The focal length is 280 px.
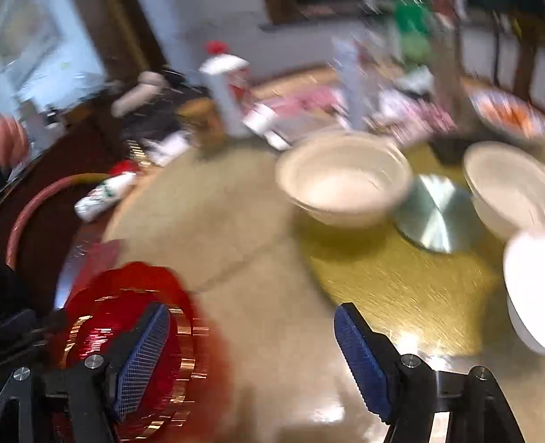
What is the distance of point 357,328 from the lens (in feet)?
0.316

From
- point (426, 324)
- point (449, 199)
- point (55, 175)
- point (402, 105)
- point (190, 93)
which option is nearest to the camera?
point (426, 324)

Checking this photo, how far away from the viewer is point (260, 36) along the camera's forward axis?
1.397 m

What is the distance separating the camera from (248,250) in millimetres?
344

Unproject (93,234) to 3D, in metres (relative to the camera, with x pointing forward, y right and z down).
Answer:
(0.470, -0.360, 0.023)

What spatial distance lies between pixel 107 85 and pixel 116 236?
1182 millimetres

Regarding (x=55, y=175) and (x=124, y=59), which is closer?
(x=55, y=175)

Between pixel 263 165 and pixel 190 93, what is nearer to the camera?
pixel 263 165

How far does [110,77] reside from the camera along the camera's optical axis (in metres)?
1.301

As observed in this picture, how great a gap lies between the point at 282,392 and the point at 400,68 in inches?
31.44

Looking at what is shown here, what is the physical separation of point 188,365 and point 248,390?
0.078m

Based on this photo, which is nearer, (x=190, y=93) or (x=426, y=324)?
(x=426, y=324)

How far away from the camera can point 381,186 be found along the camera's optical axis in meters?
0.318

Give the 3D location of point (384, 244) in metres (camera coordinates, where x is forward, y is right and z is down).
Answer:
(0.276, 0.120, 0.024)

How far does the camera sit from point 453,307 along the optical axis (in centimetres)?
20.9

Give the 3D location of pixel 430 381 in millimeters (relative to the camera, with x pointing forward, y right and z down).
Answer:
(64, 50, 48)

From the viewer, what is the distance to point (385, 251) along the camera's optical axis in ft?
0.888

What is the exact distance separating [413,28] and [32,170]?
1.422 m

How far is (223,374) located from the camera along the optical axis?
24.0cm

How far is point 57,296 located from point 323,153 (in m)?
0.505

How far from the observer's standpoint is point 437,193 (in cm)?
29.7

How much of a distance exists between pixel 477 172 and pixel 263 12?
157.0cm

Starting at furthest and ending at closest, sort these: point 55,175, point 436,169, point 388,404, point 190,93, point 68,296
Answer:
point 55,175 > point 190,93 > point 68,296 > point 436,169 > point 388,404
